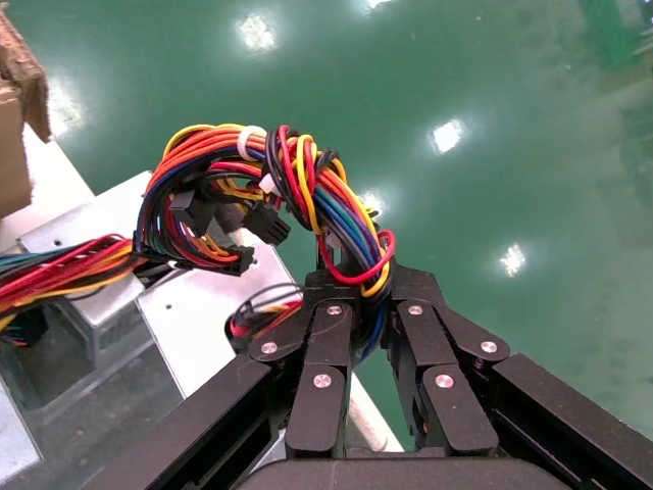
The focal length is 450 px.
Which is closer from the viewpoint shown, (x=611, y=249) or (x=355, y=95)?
(x=355, y=95)

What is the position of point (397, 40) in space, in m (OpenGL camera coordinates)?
(0.294, 0.847, -1.840)

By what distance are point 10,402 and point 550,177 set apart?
2.582 meters

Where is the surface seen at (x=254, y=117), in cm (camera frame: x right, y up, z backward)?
(-22.3, 39.5, -139.3)

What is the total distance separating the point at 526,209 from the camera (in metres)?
2.165

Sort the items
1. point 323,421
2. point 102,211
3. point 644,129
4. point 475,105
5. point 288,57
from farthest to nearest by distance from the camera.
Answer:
point 644,129 > point 475,105 > point 288,57 > point 102,211 > point 323,421

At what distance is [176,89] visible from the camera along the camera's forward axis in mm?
1268

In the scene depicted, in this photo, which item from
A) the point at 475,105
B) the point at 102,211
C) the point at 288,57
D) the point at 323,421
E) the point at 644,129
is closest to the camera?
the point at 323,421

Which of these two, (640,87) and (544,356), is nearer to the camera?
(544,356)

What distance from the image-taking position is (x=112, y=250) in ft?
0.817

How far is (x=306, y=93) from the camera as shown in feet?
5.008

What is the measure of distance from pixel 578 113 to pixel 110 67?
8.576 feet

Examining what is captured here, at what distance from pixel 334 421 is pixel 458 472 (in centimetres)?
2.4

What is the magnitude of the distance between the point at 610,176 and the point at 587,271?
2.651 feet

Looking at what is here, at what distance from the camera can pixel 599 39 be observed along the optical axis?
10.083 ft

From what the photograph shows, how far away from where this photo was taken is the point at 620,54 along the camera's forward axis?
128.45 inches

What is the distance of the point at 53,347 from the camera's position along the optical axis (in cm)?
32.7

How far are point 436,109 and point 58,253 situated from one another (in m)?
1.871

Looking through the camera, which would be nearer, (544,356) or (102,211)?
(102,211)

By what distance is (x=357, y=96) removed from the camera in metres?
1.654

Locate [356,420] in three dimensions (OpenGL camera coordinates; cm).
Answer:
(3.0, -17.1, -43.3)

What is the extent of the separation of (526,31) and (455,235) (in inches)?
57.79

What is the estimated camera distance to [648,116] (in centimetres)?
336.5
